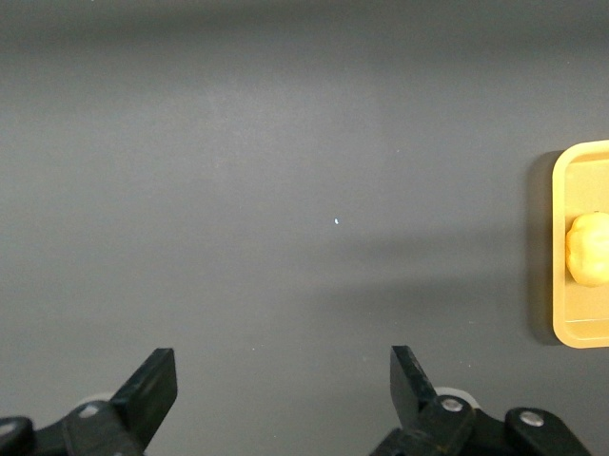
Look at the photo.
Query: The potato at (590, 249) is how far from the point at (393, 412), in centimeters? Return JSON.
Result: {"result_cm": 33.6}
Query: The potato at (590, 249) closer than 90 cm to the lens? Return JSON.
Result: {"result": true}
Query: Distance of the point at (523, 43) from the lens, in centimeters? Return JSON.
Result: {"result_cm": 44.4}
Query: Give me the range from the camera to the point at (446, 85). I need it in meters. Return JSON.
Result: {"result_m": 0.456}
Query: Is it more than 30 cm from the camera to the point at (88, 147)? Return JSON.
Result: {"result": true}
